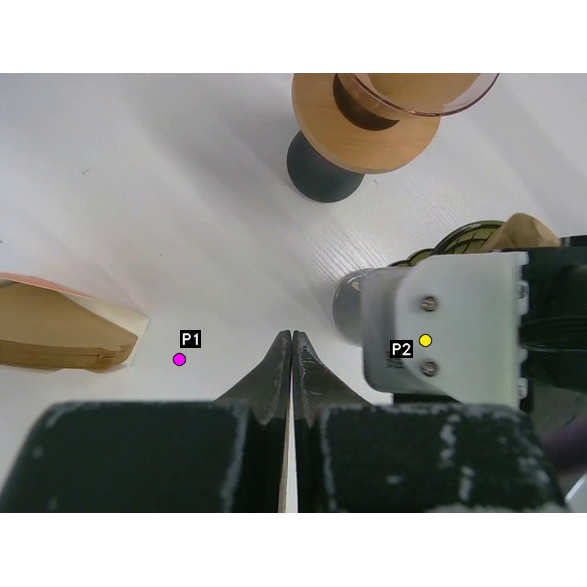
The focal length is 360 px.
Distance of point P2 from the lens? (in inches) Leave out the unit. 4.3
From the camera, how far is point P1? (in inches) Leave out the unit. 14.8
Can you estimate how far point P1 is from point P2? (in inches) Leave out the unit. 12.4
